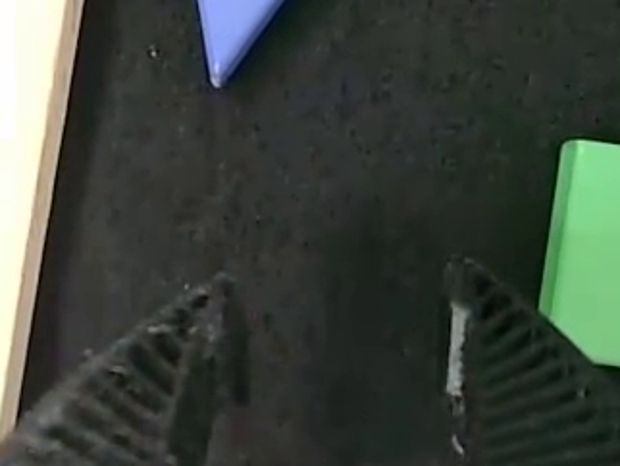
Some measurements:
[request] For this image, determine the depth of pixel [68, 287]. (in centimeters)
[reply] 15.0 cm
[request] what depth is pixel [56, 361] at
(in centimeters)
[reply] 15.1 cm
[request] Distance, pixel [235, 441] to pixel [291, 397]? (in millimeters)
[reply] 12 mm
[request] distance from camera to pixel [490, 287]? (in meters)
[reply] 0.123 m
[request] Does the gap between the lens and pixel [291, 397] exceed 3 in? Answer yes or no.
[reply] yes
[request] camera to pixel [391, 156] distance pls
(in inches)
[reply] 5.8 in
